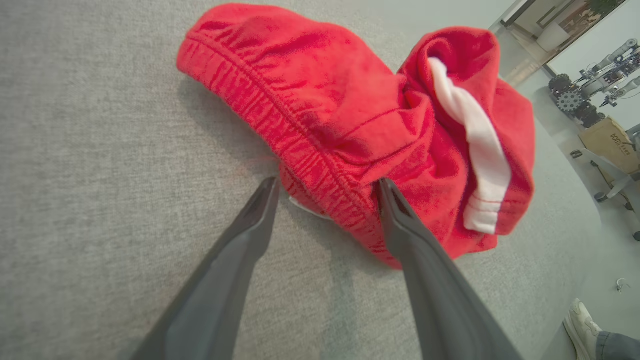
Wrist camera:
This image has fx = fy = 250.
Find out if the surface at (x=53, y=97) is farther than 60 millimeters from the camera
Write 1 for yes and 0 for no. 1
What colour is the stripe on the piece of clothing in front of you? White.
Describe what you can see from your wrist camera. A crumpled red piece of clothing with a white stripe and a gathered elastic edge lies on a grey, fabric-like surface, with two dark gripper fingers reaching towards it. In the background on the right there is a pale floor with some mechanical equipment, a cardboard box and a wheeled base. Part of a person's shoe and trouser leg shows at the lower right.
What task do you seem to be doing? I seem to be grasping or handling a crumpled piece of clothing, perhaps to straighten or fold it.
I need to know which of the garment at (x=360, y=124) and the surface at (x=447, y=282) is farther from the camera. the garment at (x=360, y=124)
